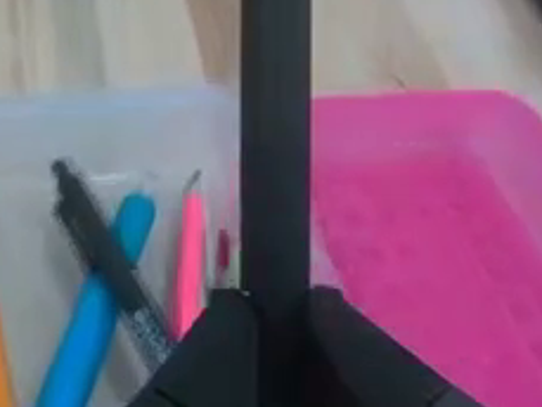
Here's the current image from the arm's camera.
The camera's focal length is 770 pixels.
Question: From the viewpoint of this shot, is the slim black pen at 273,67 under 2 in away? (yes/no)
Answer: no

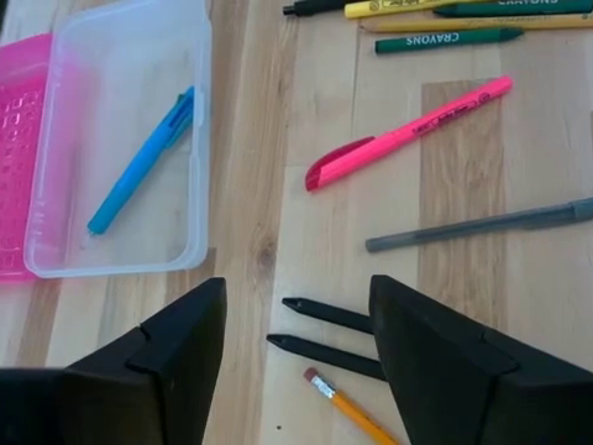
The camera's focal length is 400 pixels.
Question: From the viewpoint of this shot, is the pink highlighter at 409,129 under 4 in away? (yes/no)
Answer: no

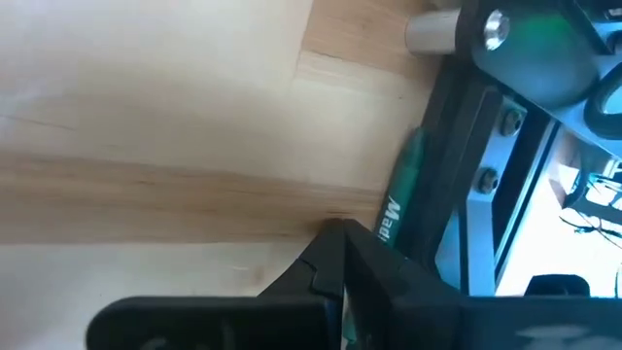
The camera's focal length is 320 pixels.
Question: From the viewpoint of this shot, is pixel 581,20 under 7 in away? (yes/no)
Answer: yes

